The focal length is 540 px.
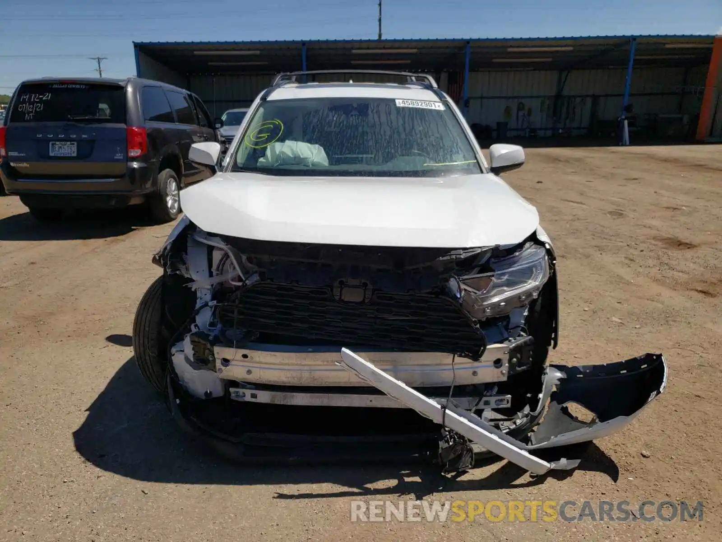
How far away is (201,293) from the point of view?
2539 millimetres

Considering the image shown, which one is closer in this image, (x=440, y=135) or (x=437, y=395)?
(x=437, y=395)

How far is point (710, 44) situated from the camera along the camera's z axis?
23.1 meters

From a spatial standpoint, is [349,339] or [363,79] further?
[363,79]

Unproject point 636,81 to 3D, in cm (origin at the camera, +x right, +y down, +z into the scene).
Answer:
(1481, -1020, 2908)

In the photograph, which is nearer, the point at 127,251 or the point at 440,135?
the point at 440,135

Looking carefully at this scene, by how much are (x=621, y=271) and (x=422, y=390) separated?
401 cm

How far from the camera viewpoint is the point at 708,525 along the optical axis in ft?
7.30

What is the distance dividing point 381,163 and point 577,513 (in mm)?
2181

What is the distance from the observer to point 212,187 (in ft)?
9.50

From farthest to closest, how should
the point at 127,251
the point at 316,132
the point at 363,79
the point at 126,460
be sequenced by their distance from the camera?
the point at 363,79, the point at 127,251, the point at 316,132, the point at 126,460

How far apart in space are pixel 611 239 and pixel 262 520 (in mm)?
6021

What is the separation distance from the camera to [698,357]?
12.1ft

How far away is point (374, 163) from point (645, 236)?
5044mm

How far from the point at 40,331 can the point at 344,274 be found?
9.96ft

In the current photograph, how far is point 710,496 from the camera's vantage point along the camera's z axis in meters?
2.40

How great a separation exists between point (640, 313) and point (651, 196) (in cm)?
619

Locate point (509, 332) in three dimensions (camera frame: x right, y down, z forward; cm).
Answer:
(66, 27, 241)

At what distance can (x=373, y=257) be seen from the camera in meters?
2.30

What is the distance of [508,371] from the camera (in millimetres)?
2359

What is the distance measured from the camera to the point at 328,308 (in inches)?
90.4

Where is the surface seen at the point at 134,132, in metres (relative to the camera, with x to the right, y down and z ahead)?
(-2.91, -1.77, 6.93)

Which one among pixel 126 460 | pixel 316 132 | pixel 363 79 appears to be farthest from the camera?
pixel 363 79
